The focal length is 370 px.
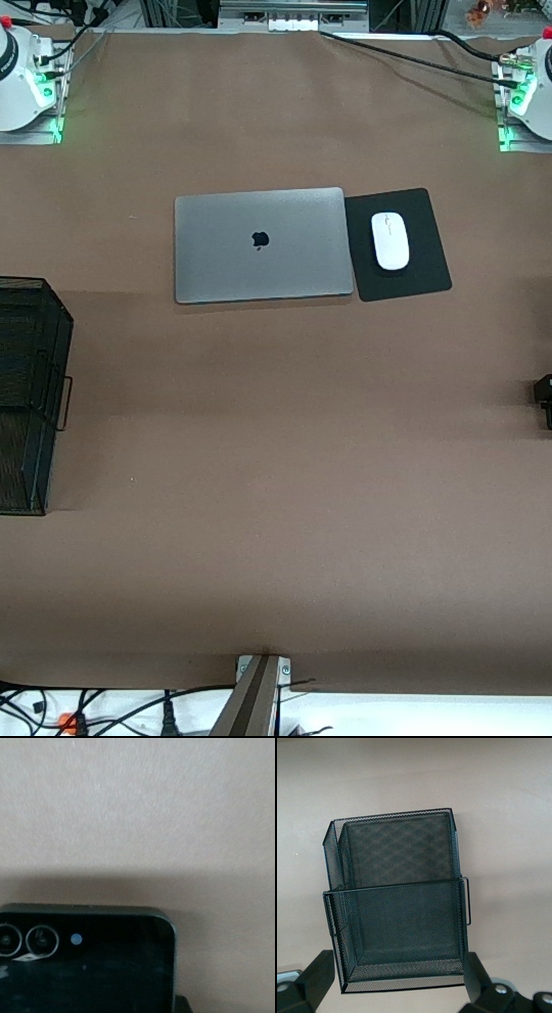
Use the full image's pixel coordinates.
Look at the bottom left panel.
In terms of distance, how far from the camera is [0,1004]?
5.03 inches

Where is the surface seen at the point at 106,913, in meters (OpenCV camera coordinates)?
(-0.011, 0.013, 0.129)

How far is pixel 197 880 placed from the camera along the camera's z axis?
147 mm

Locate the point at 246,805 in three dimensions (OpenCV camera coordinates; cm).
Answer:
(4.2, -2.7, 14.6)

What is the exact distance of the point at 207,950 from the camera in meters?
0.150

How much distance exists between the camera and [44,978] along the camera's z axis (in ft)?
0.420

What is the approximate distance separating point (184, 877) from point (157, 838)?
1.9 cm

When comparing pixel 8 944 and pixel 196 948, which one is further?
pixel 196 948

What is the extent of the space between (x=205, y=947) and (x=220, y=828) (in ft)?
0.157

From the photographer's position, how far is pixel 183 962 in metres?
0.150

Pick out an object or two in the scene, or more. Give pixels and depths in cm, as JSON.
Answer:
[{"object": "small square black flip phone", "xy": [75, 1006], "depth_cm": 13.0}]

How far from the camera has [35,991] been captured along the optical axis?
128 mm

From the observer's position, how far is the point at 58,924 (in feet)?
0.416

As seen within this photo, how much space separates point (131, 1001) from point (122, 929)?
0.026 metres

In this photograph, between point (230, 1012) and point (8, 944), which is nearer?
point (8, 944)

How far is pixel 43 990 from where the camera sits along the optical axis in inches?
5.06

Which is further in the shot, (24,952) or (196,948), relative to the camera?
(196,948)

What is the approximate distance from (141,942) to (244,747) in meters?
0.084
